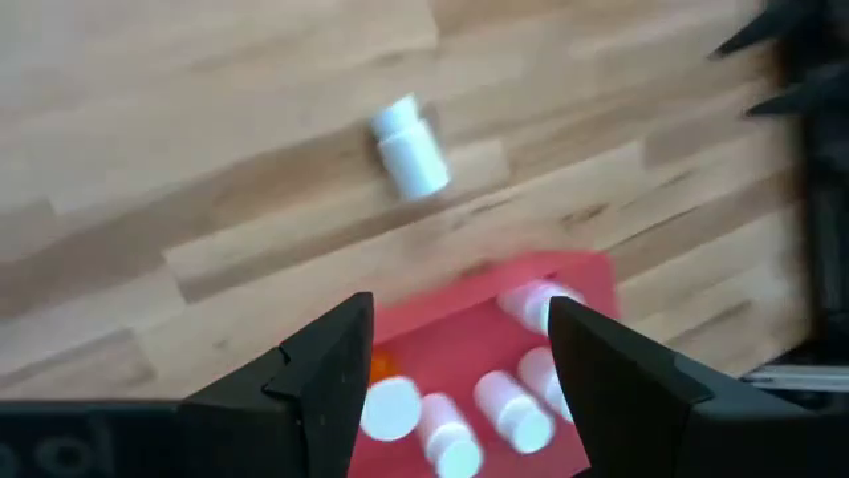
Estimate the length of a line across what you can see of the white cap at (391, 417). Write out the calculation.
True span ≈ 4.6 cm
Endpoints: (391, 377), (391, 440)
Apparent span = 440 - 377 = 63 px
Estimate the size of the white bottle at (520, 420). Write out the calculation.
True span ≈ 7.7 cm
Endpoints: (480, 379), (545, 445)
Apparent span = sqrt((545 - 480)^2 + (445 - 379)^2) = 93 px
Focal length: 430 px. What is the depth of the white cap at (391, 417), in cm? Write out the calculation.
Distance from the camera = focal length * true span / apparent span = 430 * 4.6 / 63 = 31.4 cm
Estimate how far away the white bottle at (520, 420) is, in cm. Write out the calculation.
Distance from the camera = focal length * true span / apparent span = 430 * 7.7 / 93 = 35.6 cm
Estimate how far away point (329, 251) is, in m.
0.342
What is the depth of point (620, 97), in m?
0.400
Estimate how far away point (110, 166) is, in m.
0.287
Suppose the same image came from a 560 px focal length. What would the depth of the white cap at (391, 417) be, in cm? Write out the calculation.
Distance from the camera = focal length * true span / apparent span = 560 * 4.6 / 63 = 40.9 cm
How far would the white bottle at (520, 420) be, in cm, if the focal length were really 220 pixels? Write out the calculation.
Distance from the camera = focal length * true span / apparent span = 220 * 7.7 / 93 = 18.2 cm
